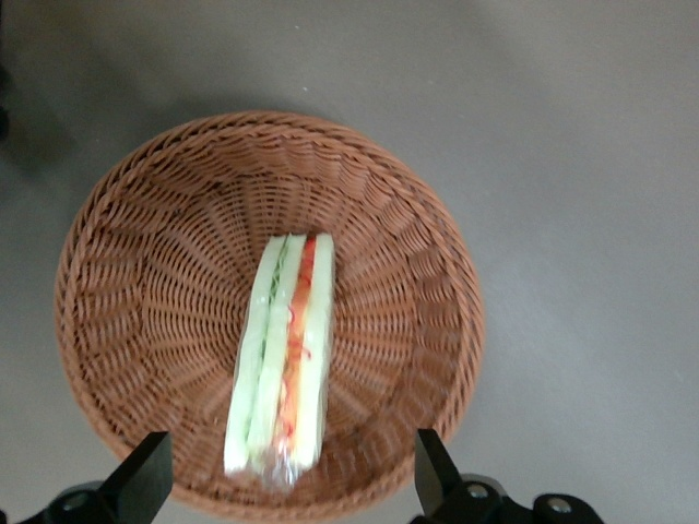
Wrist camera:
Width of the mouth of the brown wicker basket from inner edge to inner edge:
27.0 cm
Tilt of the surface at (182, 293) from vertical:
85°
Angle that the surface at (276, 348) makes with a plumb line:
52°
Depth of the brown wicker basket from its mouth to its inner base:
4.7 cm
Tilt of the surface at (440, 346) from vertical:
29°
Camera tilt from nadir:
9°
